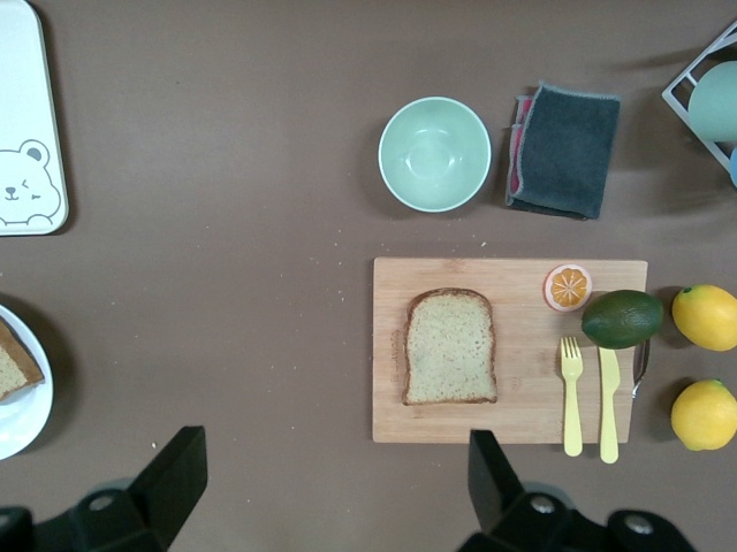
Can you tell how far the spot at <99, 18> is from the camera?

0.504 meters

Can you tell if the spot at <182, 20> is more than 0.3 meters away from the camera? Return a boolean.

True

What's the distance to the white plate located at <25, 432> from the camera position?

0.553 meters

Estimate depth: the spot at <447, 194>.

0.500 meters

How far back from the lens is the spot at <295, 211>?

0.535 meters

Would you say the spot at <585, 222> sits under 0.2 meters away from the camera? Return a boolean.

False

